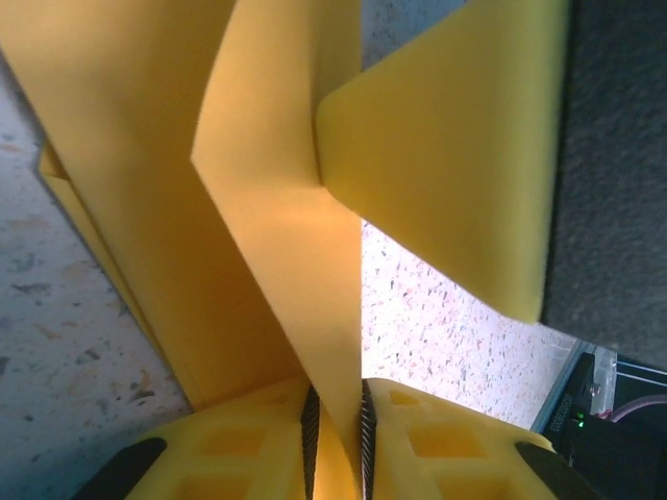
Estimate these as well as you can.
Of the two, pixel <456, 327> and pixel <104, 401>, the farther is pixel <456, 327>.
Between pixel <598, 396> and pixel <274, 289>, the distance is 0.525 meters.
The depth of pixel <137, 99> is 0.062 meters.
